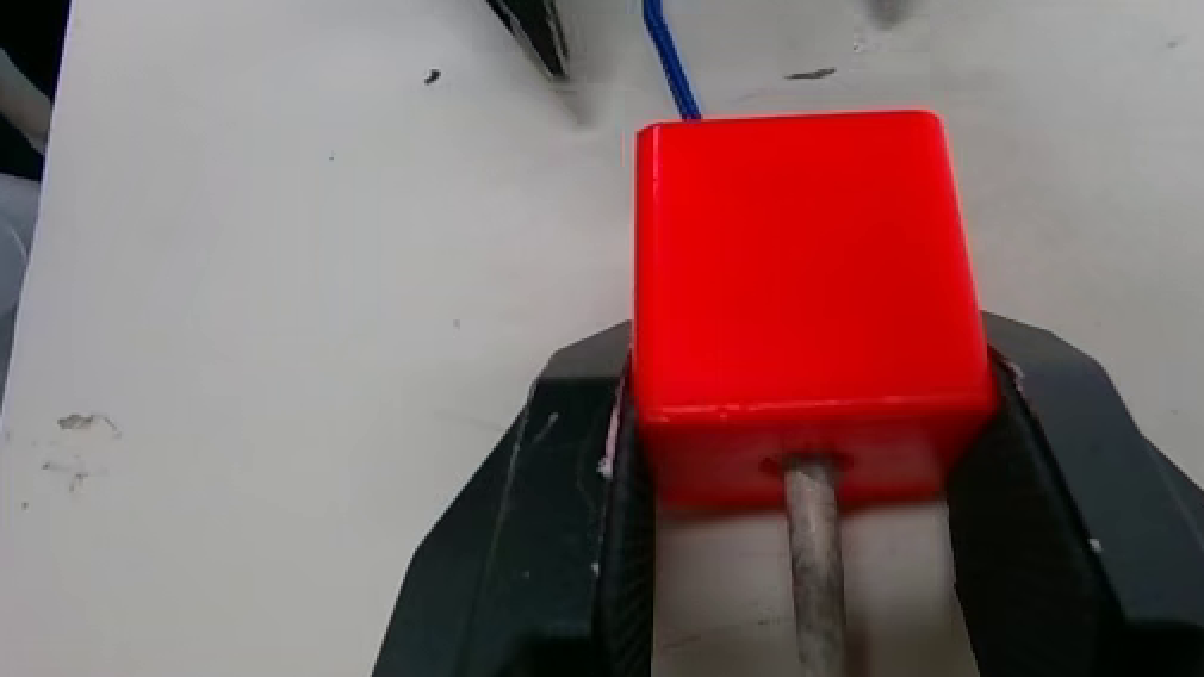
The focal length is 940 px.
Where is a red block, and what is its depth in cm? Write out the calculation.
Pixel: (802, 294)
Opposite edges: (635, 320), (975, 303)
Apparent span = sqrt((975 - 635)^2 + (320 - 303)^2) = 340 px
Actual span ≈ 2.8 cm
Distance = focal length * actual span / apparent span = 940 * 2.8 / 340 = 7.7 cm
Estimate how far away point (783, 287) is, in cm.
7.9
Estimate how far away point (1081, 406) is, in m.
0.07
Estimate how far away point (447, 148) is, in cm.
11.7
